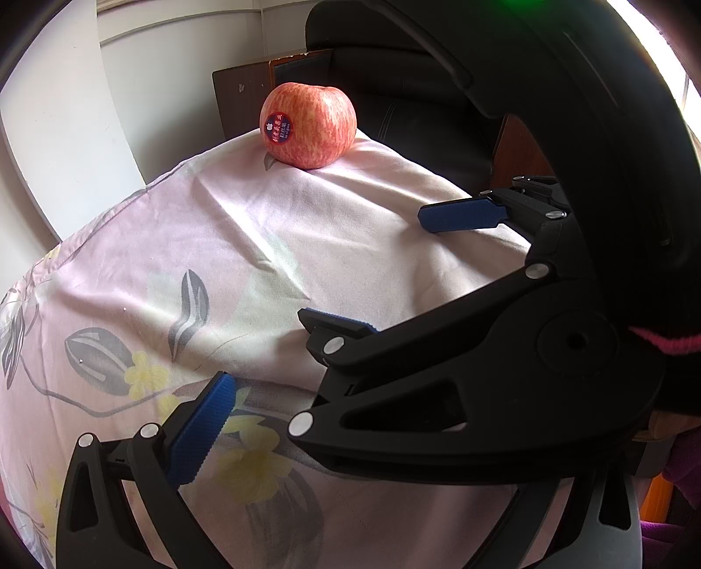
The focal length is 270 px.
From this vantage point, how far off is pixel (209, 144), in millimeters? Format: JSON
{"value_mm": 978}

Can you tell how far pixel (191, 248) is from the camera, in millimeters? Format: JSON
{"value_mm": 161}

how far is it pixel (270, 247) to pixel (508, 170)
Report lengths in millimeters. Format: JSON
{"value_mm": 632}

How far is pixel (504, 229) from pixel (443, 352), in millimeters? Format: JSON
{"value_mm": 137}

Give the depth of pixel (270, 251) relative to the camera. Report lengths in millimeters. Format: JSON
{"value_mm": 157}

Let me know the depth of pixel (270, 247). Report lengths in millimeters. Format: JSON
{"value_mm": 160}

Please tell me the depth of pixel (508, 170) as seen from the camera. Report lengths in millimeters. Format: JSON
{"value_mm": 522}

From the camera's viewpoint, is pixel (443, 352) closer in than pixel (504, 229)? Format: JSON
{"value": true}

